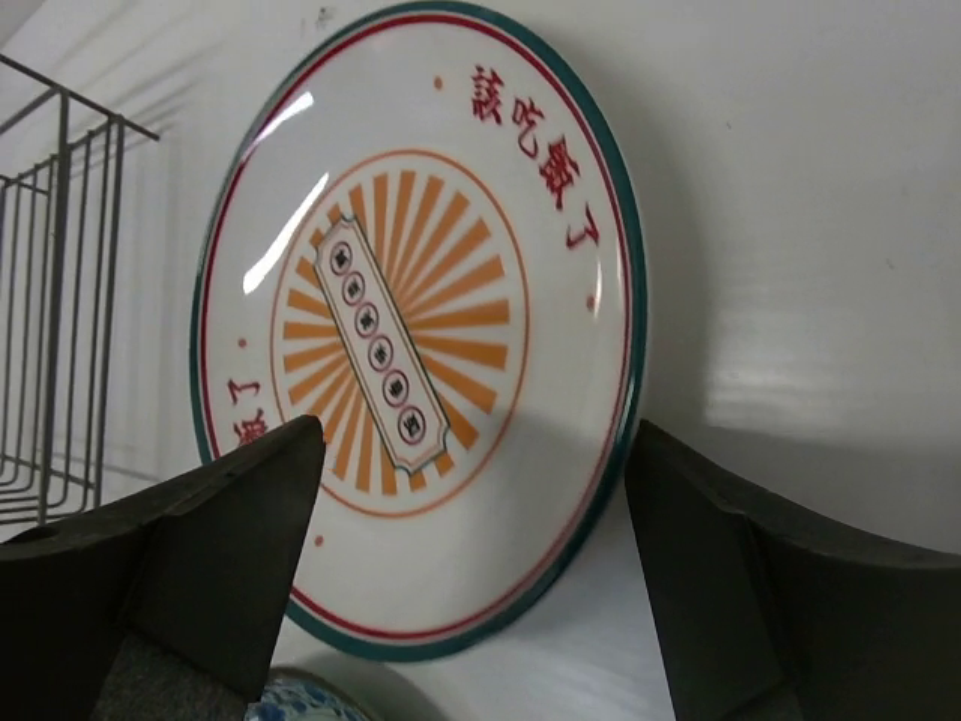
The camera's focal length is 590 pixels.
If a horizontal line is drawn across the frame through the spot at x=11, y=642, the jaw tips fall above it.
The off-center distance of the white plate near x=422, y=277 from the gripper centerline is 18 millimeters to the left.
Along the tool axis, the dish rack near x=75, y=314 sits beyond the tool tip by 188 millimeters.
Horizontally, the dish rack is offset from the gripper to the left.
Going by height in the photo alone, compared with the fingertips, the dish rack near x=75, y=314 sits higher.
